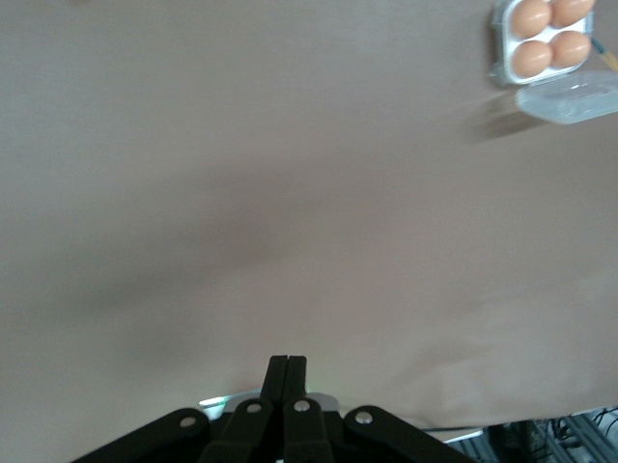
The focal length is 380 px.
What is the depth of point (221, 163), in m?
0.51
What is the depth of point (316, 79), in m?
0.48
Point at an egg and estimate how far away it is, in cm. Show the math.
Pixel: (531, 16)
Edge pixels: (511, 19), (550, 19)
Apparent span = 550 - 511 = 39 px
Actual span ≈ 4.2 cm
Depth = focal length · actual span / apparent span = 380 · 4.2 / 39 = 40.9 cm
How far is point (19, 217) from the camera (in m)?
0.53
